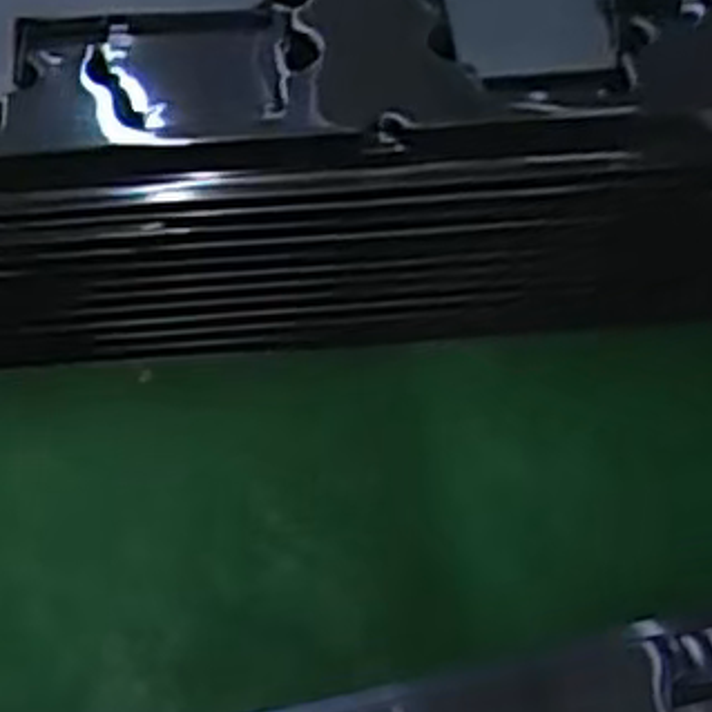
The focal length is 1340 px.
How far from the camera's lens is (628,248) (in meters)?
0.326

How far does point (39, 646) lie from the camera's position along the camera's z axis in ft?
0.942

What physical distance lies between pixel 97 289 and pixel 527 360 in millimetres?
109

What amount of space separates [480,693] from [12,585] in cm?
11.7

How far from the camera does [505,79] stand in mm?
306

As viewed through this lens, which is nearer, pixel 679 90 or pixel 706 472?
pixel 679 90

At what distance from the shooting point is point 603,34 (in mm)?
314

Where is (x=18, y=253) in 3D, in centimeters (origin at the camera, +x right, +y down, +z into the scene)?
(-7.6, -2.3, 29.9)

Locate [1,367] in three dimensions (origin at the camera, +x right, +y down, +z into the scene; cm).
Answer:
(-8.8, 0.3, 32.9)

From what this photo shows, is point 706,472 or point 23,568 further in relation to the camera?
point 706,472

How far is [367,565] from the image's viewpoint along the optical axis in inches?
12.02

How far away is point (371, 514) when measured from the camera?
311mm

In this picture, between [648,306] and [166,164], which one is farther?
[648,306]

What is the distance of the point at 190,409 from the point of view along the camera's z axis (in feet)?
1.075

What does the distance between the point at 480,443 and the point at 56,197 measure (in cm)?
11.6

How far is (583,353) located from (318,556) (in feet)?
0.295

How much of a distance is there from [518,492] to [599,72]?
9.9 cm

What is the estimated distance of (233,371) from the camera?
33.4 cm

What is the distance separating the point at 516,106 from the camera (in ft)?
0.970

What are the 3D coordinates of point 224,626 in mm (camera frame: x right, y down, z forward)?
(-29, 59, 293)

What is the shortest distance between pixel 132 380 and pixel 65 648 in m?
0.071
